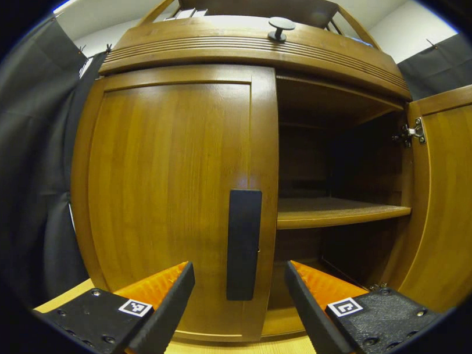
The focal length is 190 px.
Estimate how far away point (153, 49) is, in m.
0.194
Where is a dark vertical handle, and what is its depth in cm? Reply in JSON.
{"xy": [243, 243], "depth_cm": 17.1}
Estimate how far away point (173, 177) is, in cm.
19.6
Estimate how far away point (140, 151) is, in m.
0.193
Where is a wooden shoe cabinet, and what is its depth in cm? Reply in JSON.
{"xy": [254, 49], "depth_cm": 20.1}
